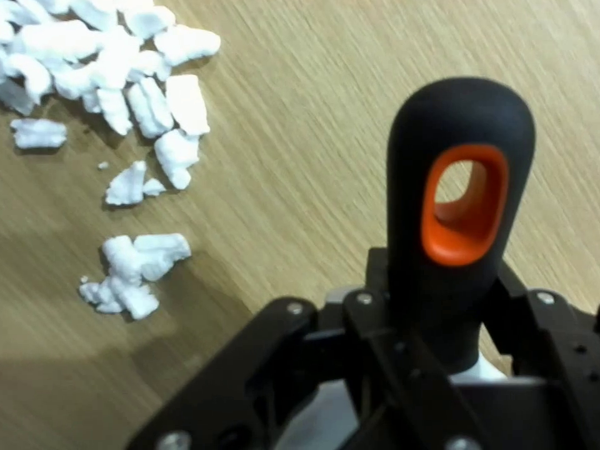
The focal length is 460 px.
camera range to the handle: 9.6 cm
the handle physical width: 3.3 cm
